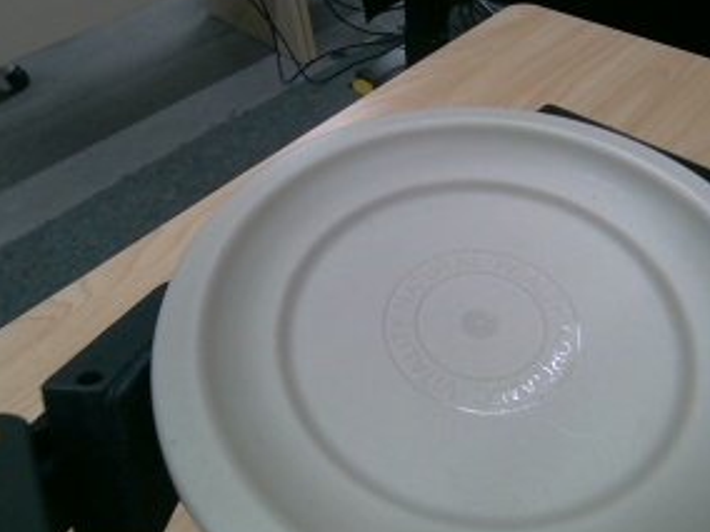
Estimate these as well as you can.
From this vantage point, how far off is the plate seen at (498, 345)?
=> Roughly 7.3 cm from the viewpoint.
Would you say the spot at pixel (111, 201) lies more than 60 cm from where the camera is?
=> Yep
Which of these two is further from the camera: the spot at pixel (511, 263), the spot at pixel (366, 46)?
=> I think the spot at pixel (366, 46).
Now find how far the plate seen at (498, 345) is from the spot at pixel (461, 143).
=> Around 3.4 cm.
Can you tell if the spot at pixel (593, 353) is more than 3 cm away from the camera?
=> Yep
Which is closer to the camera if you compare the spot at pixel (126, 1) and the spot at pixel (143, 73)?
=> The spot at pixel (126, 1) is closer.
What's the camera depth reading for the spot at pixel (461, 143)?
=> Somewhere near 8.7 cm.
